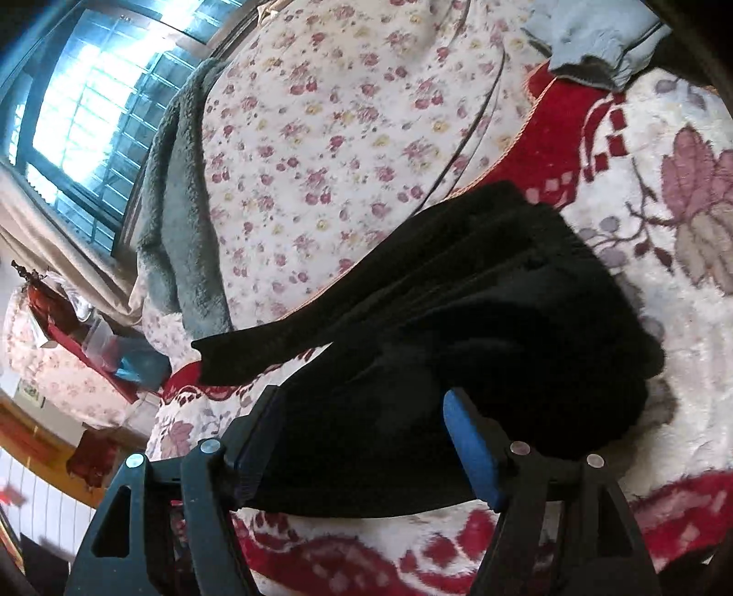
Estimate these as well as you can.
<question>Please verify whether the lens is less than 41cm from pixel column 190, row 399.</question>
<answer>no</answer>
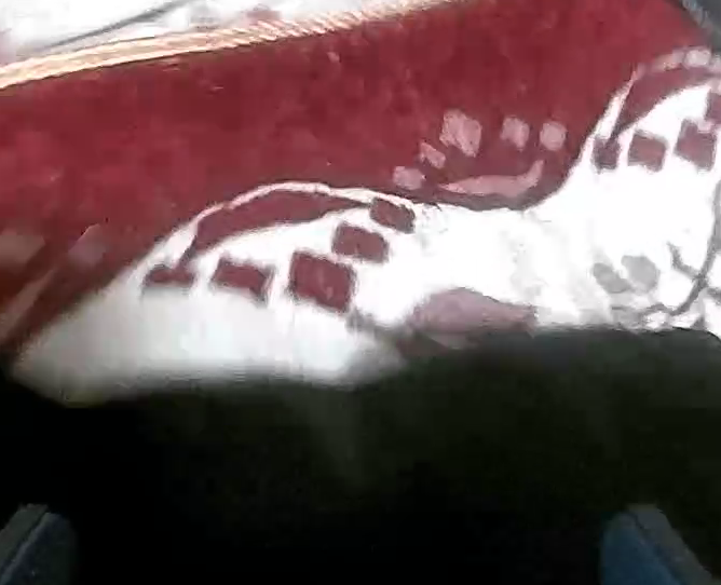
<question>Please verify whether the lens is less than 20cm from pixel column 532, row 64.</question>
<answer>no</answer>
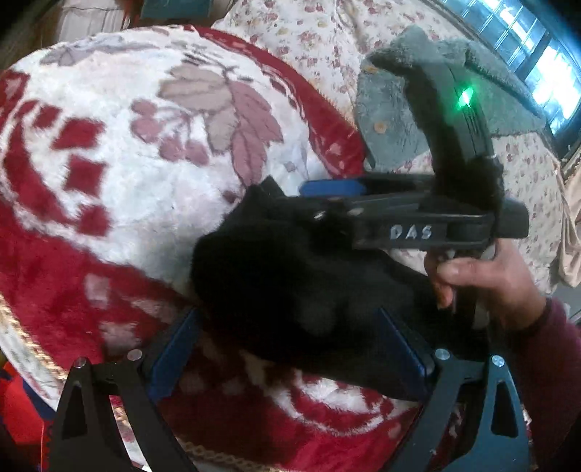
<question>Please verify whether the lens is less than 40cm from pixel column 223, row 97.</question>
<answer>yes</answer>
